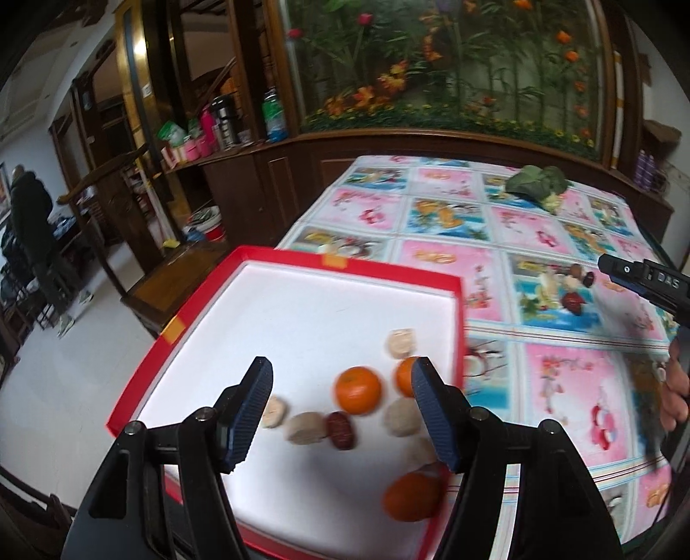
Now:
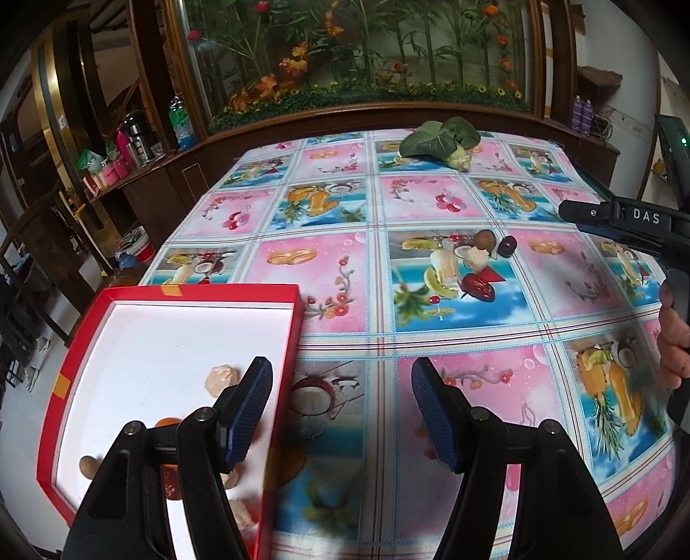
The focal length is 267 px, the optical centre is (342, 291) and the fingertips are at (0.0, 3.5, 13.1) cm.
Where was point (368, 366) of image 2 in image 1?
[508, 345]
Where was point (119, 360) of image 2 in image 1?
[258, 316]
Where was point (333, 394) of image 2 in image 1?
[485, 362]
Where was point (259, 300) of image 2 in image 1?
[425, 285]
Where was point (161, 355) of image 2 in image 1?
[321, 317]
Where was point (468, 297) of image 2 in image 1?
[565, 310]
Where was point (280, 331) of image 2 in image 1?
[442, 311]
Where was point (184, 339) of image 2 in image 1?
[347, 306]
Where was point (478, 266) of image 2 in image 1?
[572, 289]
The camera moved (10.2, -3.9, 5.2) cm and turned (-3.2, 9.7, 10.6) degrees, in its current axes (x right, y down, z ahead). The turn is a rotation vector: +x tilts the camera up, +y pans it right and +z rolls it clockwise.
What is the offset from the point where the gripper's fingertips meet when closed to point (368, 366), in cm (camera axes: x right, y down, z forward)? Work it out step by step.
Same point in image 1: (508, 345)
Lens distortion: too large to triangulate
Depth by eye ≈ 17.8 cm
Right of the camera ≈ 1.8 cm
Down from the camera ≈ 5.2 cm
From the fingertips = (right, down, depth) − fingertips = (1.8, 5.2, 17.8) − (0.0, 3.5, 13.1) = (1.8, 1.7, 4.7) cm
Between the fingers? no
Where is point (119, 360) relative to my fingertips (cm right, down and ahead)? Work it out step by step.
Same point in image 1: (258, 316)
Lens distortion: too large to triangulate
Depth by eye ≈ 18.7 cm
Right of the camera ≈ -22.0 cm
Down from the camera ≈ 6.8 cm
From the fingertips = (right, down, depth) − fingertips = (-22.0, 6.8, 18.7) − (0.0, 3.5, 13.1) = (-22.0, 3.3, 5.6) cm
Between the fingers? no
